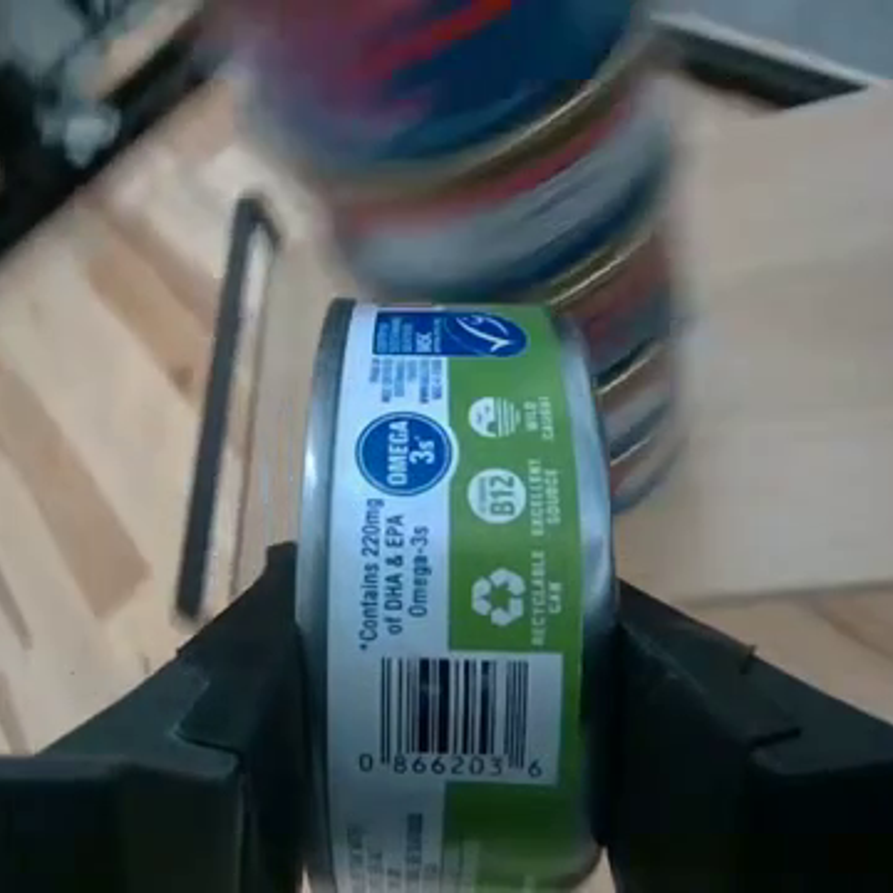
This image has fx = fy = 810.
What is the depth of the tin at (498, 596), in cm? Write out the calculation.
Real size ≈ 3.4 cm
Opposite edges: (296, 596), (613, 596)
Size in pixels = 613 − 296 = 317 px
Depth = focal length × real size / size in pixels = 810 × 3.4 / 317 = 8.7 cm
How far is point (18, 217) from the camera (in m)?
0.751
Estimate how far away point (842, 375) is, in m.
0.267
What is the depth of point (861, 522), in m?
0.245
